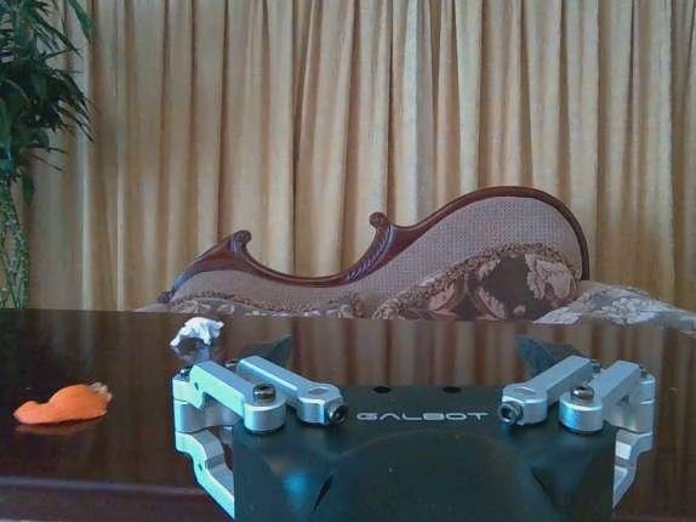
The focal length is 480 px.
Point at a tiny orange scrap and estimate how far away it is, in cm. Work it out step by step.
Pixel: (63, 403)
Edges: (60, 388), (65, 422)
Apparent span = √((65 − 60)² + (422 − 388)²) = 34 px
Physical span ≈ 2.6 cm
Distance = focal length × physical span / apparent span = 480 × 2.6 / 34 = 36.7 cm
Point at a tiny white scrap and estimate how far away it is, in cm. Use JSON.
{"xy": [198, 330], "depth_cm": 55.7}
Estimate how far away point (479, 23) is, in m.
2.36
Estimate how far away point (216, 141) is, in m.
2.46
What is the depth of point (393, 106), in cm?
238.5
